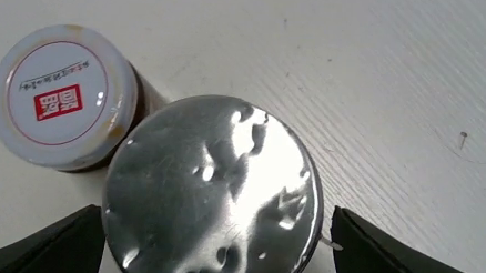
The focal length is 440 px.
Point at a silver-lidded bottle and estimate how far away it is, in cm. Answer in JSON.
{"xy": [211, 202], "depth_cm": 11.0}
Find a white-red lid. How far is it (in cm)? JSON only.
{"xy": [63, 86], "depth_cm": 17.8}
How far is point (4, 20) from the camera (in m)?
0.295
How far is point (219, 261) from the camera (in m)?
0.107
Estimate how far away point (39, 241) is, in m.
0.108
